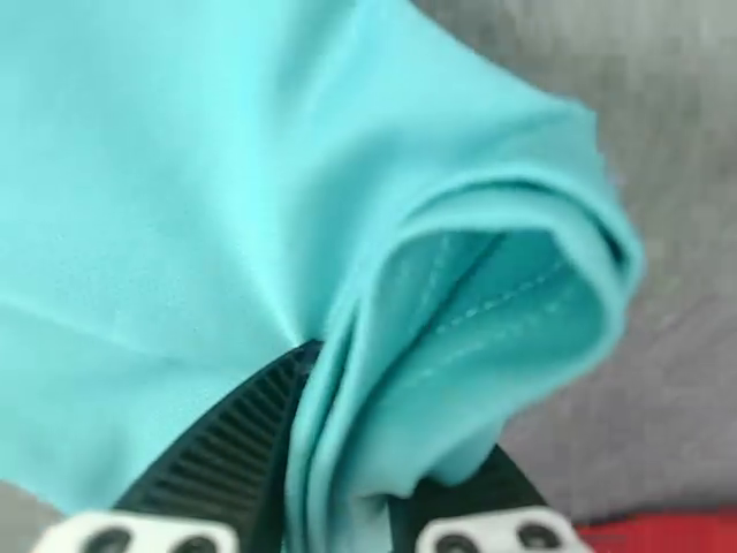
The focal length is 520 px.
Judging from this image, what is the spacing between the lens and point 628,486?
0.17 meters

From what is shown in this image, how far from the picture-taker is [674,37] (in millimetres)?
111

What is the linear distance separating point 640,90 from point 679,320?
6.6 cm

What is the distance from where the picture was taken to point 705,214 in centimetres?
13.0

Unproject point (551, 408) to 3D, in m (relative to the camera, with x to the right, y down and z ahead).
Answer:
(0.056, 0.041, 0.158)

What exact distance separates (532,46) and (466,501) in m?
0.09

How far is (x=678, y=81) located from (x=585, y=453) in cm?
11.2

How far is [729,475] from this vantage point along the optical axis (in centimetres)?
17.3

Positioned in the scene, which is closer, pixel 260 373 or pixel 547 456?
pixel 260 373

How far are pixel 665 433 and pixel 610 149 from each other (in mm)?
96

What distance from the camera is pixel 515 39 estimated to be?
0.364 ft

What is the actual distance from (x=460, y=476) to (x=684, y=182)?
0.298 ft

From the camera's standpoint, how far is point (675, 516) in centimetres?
17.5

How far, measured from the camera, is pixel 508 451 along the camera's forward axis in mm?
166

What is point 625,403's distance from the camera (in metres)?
0.16

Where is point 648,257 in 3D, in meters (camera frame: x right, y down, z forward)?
(0.073, -0.004, 0.135)

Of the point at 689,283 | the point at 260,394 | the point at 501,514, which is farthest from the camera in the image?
the point at 689,283

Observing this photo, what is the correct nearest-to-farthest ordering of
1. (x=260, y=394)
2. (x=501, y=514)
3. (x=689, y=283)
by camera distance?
(x=501, y=514)
(x=260, y=394)
(x=689, y=283)

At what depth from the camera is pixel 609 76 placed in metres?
0.12

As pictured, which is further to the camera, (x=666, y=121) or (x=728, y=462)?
(x=728, y=462)

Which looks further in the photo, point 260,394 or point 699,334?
point 699,334

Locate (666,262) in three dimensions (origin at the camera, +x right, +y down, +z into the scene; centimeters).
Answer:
(7.8, -0.3, 13.6)

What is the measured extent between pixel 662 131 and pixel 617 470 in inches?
4.33
